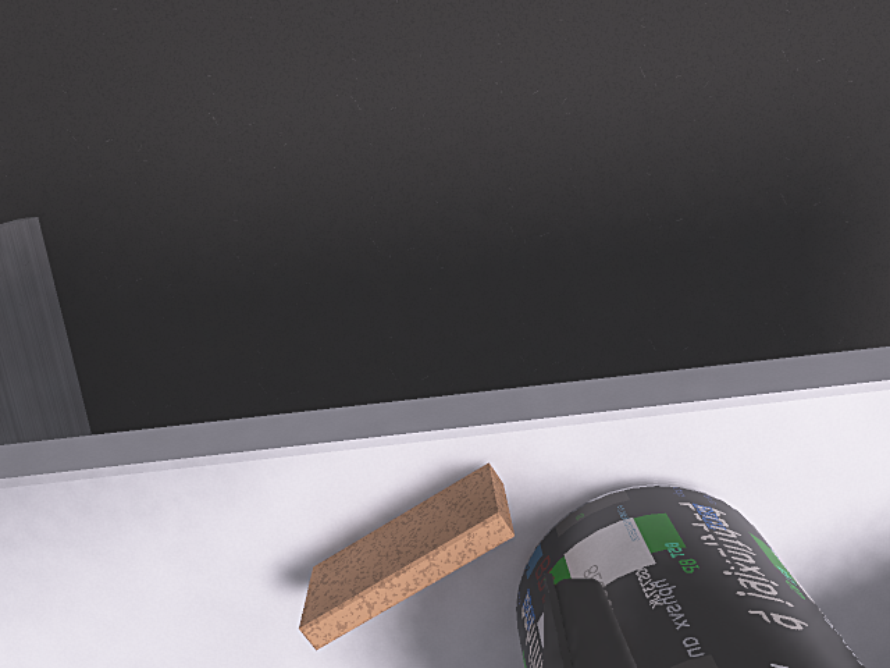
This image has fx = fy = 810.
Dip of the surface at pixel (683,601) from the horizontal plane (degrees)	90
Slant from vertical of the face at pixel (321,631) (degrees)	89
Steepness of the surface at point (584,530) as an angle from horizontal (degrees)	90
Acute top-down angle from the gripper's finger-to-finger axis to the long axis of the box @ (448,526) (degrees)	31
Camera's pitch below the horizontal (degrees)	74
